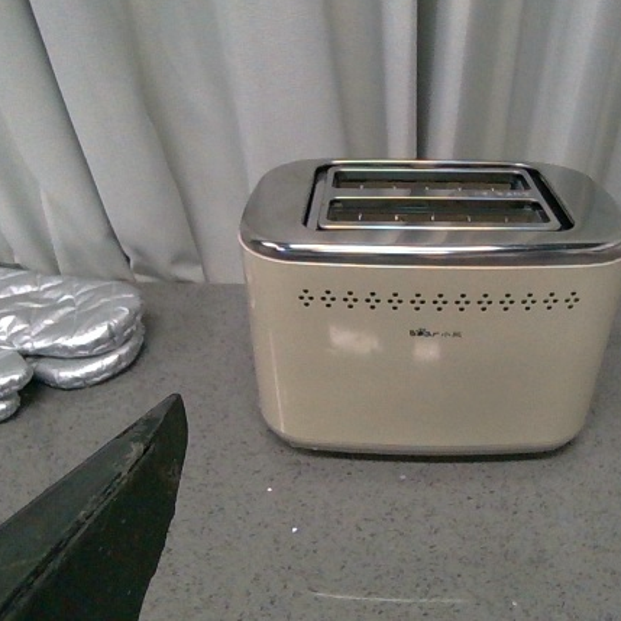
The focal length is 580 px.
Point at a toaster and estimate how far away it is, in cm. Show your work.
Pixel: (437, 309)
Edge pixels: (250, 306), (616, 310)
Apparent size = sqrt((616 - 250)^2 + (310 - 306)^2) = 366 px
True size ≈ 23.1 cm
Depth = focal length * true size / apparent size = 580 * 23.1 / 366 = 36.6 cm
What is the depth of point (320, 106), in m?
0.540
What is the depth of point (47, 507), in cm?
7.0
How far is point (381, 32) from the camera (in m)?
0.526
